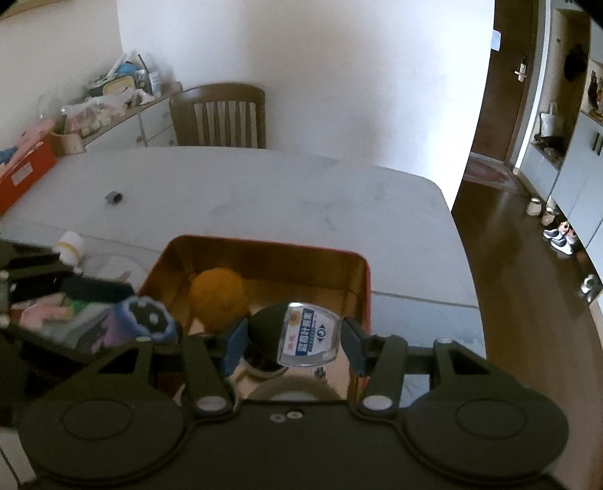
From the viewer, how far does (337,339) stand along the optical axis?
0.140 meters

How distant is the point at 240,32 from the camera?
833 mm

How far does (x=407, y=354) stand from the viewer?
87mm

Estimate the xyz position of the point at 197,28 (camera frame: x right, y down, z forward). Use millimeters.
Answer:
(-411, -965, 828)

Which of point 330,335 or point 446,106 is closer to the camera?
point 330,335

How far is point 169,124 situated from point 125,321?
1.189 m

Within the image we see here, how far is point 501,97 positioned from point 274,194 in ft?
9.003

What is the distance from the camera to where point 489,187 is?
1.860m

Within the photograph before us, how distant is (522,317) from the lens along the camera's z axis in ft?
3.411

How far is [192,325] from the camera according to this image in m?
0.254

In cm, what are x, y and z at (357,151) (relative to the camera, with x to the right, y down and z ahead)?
(26.4, -44.8, 110.5)

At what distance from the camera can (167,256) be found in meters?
0.241

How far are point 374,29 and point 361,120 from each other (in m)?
0.388

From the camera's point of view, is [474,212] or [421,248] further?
[474,212]

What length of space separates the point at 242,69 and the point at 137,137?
19.78 inches

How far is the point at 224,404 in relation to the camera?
55mm

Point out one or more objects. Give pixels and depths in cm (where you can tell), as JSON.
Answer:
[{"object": "clear case", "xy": [309, 334]}, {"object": "orange ball", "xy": [219, 296], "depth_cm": 21.4}]

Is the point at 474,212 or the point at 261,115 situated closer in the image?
the point at 261,115
